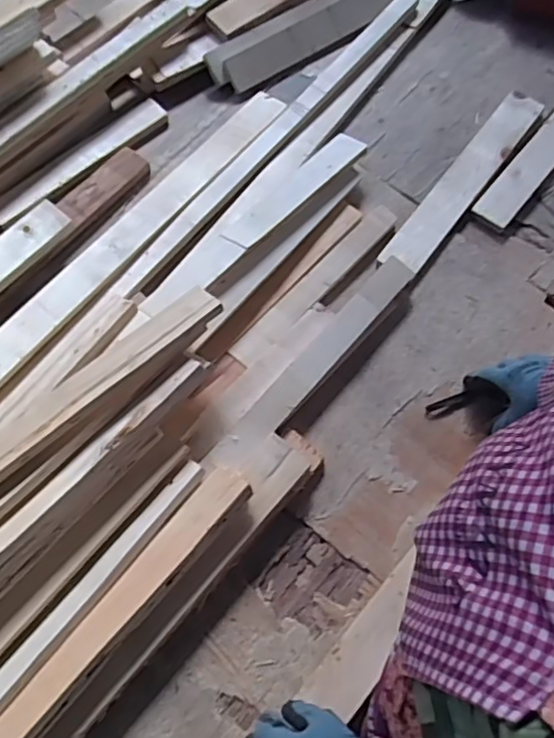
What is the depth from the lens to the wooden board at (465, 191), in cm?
87.5
